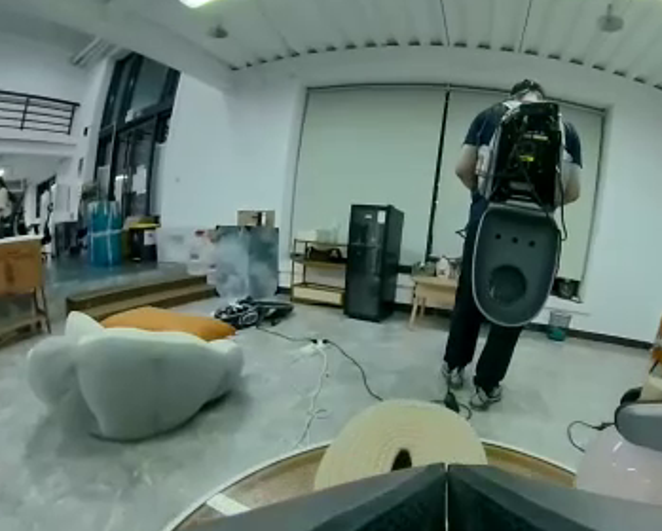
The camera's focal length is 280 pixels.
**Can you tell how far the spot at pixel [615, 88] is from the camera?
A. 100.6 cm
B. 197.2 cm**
B

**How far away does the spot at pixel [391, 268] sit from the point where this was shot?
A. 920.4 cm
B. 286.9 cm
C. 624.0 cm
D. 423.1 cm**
B

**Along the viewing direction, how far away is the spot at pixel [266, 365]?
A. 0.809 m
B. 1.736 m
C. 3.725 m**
B

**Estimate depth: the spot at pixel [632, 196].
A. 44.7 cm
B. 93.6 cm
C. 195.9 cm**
C

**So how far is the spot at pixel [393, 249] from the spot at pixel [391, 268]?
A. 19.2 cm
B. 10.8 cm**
A

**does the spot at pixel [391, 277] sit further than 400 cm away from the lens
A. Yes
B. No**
B

